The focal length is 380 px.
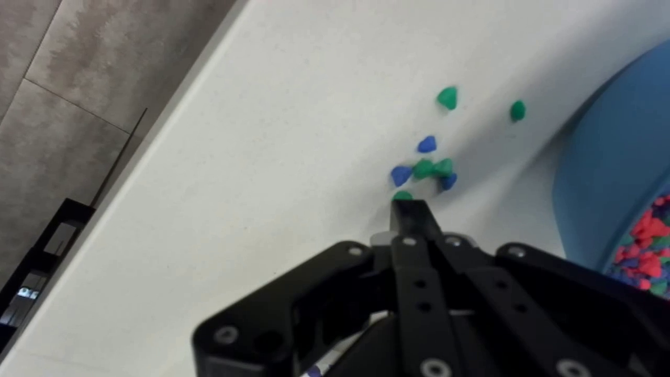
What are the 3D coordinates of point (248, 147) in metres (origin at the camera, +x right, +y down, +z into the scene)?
(-0.035, -0.017, 0.151)

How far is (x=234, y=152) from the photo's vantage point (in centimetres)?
15.2

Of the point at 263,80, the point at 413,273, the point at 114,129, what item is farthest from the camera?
the point at 114,129

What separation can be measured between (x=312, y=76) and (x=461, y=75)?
0.192 feet

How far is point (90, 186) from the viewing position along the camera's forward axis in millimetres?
1065

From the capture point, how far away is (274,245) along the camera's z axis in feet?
0.599

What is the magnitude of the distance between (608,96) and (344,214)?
0.118m

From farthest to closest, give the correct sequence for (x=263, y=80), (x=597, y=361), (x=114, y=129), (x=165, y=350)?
(x=114, y=129) > (x=165, y=350) > (x=263, y=80) > (x=597, y=361)

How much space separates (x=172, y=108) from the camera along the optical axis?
14.4cm

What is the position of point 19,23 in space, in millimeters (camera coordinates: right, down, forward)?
(-680, -357, 823)

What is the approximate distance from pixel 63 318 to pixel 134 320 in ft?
0.101

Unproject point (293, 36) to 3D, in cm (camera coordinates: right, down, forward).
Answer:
(-1.5, -5.2, 13.1)

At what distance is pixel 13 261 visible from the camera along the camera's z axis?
45.87 inches

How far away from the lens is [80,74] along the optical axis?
0.903 m

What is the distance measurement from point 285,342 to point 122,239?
4.45 inches

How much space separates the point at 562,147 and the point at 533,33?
6.0 cm

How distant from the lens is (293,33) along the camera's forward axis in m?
0.130

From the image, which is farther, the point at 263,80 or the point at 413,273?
the point at 263,80

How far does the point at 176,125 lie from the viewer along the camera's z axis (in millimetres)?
141

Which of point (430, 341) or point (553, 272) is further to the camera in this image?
point (553, 272)

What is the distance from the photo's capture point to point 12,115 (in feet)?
3.041

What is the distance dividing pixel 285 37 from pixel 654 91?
0.414 feet
